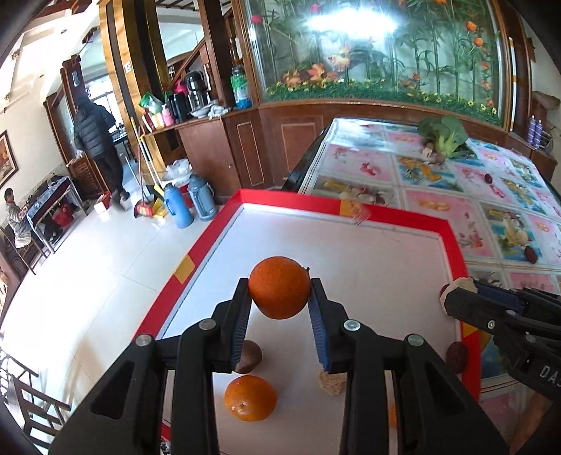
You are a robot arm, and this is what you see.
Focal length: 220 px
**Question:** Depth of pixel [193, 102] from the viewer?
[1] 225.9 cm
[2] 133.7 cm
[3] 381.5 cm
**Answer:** [2]

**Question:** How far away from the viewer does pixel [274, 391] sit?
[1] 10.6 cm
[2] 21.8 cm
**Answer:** [1]

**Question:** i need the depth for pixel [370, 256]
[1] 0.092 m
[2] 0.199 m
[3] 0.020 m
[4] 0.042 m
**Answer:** [2]

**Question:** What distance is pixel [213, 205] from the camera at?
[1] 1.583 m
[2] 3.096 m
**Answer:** [1]

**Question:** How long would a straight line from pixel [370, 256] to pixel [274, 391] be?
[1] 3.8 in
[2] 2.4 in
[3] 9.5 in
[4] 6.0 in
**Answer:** [4]

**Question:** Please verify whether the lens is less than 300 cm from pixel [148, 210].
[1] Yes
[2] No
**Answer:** [1]

